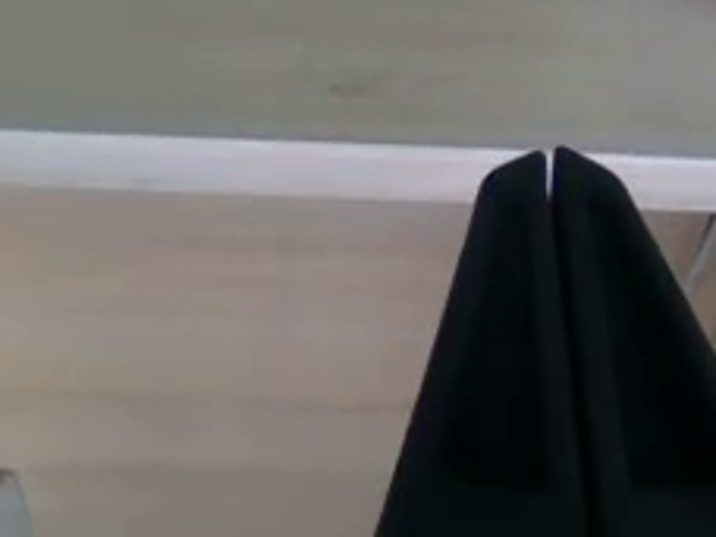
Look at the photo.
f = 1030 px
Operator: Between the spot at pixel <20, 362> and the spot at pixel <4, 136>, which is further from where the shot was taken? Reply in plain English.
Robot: Between the spot at pixel <4, 136> and the spot at pixel <20, 362>, the object deeper in the scene is the spot at pixel <20, 362>.
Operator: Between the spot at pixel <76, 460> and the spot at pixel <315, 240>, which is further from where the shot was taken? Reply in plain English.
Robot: Between the spot at pixel <315, 240> and the spot at pixel <76, 460>, the object deeper in the scene is the spot at pixel <76, 460>.
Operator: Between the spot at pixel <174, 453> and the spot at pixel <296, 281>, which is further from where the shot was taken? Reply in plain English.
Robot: Between the spot at pixel <296, 281> and the spot at pixel <174, 453>, the object deeper in the scene is the spot at pixel <174, 453>.
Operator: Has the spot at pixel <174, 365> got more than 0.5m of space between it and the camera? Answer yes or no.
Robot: yes
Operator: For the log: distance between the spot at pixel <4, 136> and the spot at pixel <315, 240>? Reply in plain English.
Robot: The distance from the spot at pixel <4, 136> to the spot at pixel <315, 240> is 0.581m.
